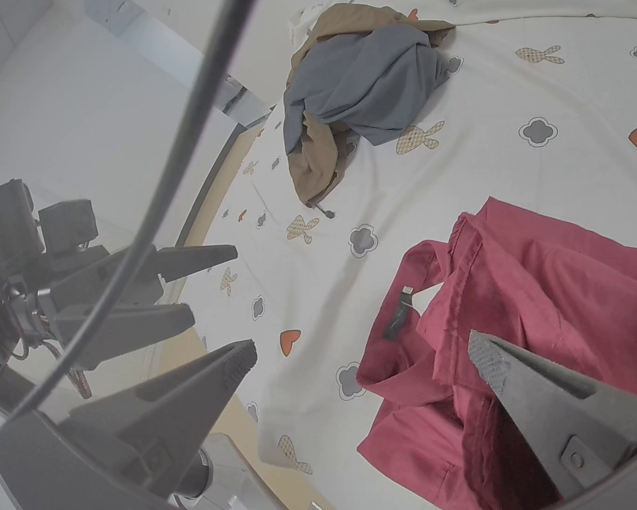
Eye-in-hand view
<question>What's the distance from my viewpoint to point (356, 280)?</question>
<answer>roughly 12.4 in</answer>
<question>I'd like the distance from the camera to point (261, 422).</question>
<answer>roughly 13.3 in</answer>
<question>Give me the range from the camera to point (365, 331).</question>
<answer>roughly 11.2 in</answer>
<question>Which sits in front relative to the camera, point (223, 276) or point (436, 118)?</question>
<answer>point (436, 118)</answer>
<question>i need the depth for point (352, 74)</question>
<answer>roughly 12.2 in</answer>
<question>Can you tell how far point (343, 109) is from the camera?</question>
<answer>roughly 13.6 in</answer>
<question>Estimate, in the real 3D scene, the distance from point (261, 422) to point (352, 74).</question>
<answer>roughly 21.8 in</answer>
